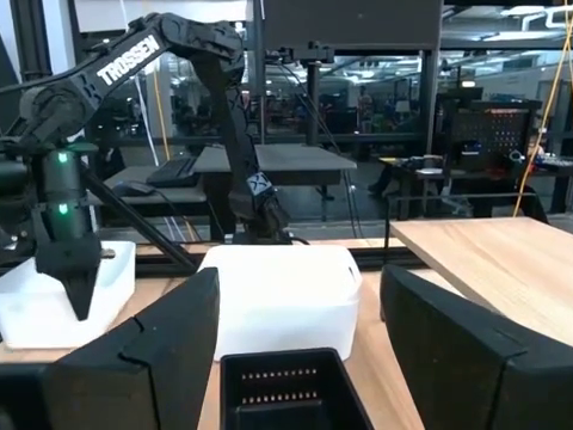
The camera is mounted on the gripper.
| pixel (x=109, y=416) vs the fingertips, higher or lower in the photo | lower |
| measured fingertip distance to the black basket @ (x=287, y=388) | 0.309 m |
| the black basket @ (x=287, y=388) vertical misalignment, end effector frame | down by 0.237 m |
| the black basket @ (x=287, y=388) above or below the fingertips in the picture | below |
